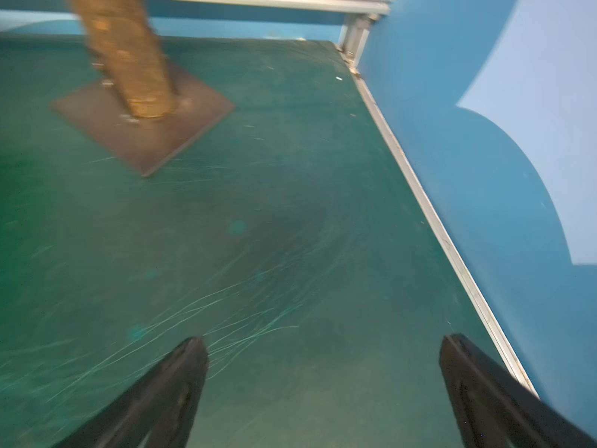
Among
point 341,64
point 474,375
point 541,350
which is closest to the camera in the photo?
point 474,375

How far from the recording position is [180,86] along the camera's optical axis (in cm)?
36.4

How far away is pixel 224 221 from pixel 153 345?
12.4 centimetres

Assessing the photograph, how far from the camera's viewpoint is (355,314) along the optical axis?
26.4 centimetres

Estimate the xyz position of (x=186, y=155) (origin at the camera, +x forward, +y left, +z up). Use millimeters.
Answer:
(317, 135, 78)

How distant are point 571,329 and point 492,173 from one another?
0.564 ft

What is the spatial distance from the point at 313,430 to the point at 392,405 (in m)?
0.077

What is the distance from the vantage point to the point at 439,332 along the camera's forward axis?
0.268 m

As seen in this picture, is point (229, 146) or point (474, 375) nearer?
point (474, 375)

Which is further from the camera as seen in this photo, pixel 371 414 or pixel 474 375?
pixel 371 414

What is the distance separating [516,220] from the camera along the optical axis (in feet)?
0.883

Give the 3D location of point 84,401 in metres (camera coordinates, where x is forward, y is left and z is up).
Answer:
(0.206, 0.160, -0.125)

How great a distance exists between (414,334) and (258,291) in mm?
172

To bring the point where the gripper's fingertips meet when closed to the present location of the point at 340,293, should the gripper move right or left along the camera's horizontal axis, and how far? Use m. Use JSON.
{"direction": "right", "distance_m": 0.034}

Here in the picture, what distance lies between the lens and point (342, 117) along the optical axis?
399 mm

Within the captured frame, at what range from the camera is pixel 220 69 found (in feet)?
1.308

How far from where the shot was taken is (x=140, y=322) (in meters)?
0.234

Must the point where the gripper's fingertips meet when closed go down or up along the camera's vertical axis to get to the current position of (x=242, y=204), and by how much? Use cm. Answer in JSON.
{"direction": "up", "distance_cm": 7.1}

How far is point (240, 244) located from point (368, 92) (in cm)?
38.9

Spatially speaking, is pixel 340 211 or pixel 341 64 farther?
pixel 341 64

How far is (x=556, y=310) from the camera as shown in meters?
0.248

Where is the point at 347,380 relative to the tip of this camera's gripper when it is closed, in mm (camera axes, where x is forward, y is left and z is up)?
(141, -35, -88)

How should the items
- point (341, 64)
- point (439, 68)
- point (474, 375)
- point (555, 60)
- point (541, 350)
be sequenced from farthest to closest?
point (341, 64) > point (439, 68) > point (541, 350) > point (555, 60) > point (474, 375)

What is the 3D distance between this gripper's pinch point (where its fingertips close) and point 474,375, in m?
0.047

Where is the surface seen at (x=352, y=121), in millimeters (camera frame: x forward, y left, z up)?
(398, -90, 155)

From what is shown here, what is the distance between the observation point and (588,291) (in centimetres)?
22.0

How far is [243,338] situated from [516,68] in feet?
1.227
